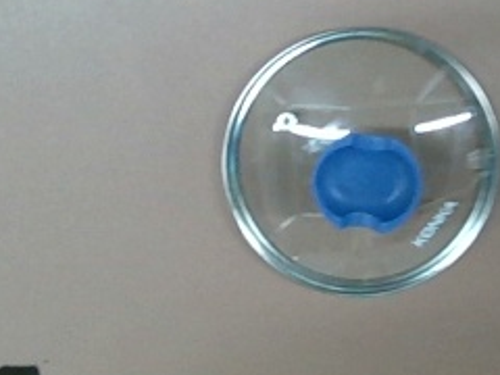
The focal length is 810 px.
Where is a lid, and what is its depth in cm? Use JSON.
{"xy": [351, 188], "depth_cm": 46.1}
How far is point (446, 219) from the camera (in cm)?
51.8
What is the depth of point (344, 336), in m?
0.530
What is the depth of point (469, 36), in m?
0.501
